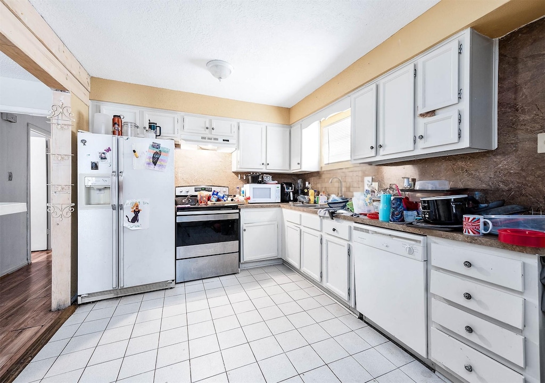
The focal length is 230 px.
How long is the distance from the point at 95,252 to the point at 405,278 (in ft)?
9.37

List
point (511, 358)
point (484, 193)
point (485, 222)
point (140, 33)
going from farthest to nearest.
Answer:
point (140, 33)
point (484, 193)
point (485, 222)
point (511, 358)

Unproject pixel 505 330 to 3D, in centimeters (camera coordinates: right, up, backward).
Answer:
(112, -67, -112)

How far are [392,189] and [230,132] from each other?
2371 millimetres

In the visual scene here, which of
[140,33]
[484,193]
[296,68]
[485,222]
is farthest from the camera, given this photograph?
[296,68]

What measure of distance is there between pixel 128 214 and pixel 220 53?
1947mm

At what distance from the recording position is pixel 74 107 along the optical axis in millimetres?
2467

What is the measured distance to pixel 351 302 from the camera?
2.10m

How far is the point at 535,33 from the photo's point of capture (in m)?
1.50

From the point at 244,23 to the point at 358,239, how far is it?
2.05m

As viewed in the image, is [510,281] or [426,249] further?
[426,249]

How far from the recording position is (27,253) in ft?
11.1

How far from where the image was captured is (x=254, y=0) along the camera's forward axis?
1.71 metres

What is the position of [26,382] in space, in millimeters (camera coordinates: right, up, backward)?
(-1475, -1144, -1398)

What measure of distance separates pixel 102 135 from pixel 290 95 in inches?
95.0

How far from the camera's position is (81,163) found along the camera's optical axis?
235 centimetres

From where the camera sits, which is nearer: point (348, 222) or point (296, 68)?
point (348, 222)

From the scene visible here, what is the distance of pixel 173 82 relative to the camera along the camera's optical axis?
3.04 metres

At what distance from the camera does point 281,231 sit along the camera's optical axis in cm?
343

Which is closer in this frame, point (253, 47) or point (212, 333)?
point (212, 333)

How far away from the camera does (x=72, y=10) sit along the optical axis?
183 centimetres

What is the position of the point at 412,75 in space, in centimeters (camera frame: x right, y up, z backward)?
(115, 95, -192)

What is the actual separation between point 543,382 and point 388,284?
2.57ft
